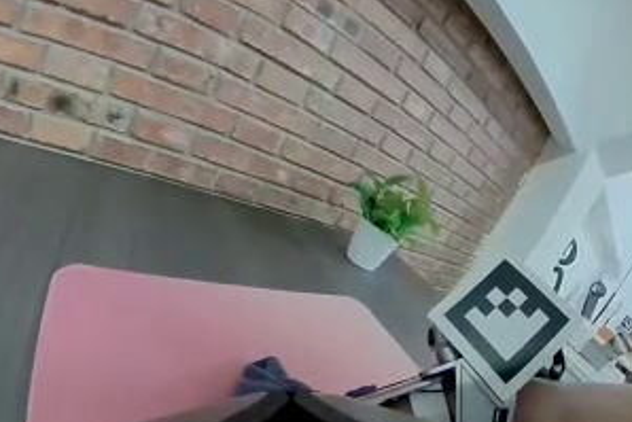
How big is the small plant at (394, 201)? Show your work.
Real span ≈ 14.0 cm
Opposite edges: (389, 177), (404, 241)
Span in pixels = √((404 − 389)² + (241 − 177)²) = 66 px
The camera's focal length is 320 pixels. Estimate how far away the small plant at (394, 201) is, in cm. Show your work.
Distance from the camera = focal length × real span ÷ span in pixels = 320 × 14.0 ÷ 66 = 67.9 cm
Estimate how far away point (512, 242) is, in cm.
118.5
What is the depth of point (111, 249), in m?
0.346
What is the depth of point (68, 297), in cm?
25.3
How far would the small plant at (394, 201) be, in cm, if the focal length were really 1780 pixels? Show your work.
Distance from the camera = focal length × real span ÷ span in pixels = 1780 × 14.0 ÷ 66 = 377.6 cm
